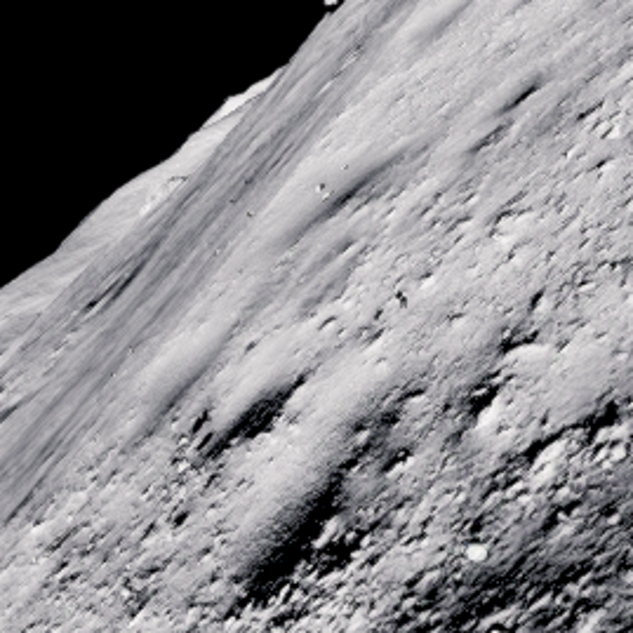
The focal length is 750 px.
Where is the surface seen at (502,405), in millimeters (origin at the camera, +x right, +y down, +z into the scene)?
(616, 294, 2398)

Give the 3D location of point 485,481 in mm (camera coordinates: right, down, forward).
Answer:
(520, 499, 2212)

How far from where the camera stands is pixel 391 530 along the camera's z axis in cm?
237

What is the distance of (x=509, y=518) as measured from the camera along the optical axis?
6.69 ft

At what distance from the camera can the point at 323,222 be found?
5.02 metres

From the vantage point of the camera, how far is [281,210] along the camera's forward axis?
6.00 meters

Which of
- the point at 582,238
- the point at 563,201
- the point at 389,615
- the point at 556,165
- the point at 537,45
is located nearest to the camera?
the point at 389,615

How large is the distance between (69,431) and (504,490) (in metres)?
5.76

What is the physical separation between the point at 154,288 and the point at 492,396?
9.94 meters

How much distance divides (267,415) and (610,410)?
191 centimetres

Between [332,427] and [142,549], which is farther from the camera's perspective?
[142,549]

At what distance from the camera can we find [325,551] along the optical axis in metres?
2.55

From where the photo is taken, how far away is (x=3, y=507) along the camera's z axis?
7370 millimetres

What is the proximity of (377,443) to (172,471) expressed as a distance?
5.12 feet

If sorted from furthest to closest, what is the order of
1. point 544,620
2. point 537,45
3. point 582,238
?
point 537,45 → point 582,238 → point 544,620

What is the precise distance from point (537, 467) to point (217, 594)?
1.40 meters

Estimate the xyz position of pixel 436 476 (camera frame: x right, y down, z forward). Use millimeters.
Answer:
(399, 521, 2394)

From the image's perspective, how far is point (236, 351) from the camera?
14.8 feet

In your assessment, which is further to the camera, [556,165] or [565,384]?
[556,165]

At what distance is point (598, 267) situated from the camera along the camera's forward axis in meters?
2.53

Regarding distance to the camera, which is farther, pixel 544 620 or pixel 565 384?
pixel 565 384

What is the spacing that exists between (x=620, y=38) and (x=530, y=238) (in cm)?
157

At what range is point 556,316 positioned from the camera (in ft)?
8.25
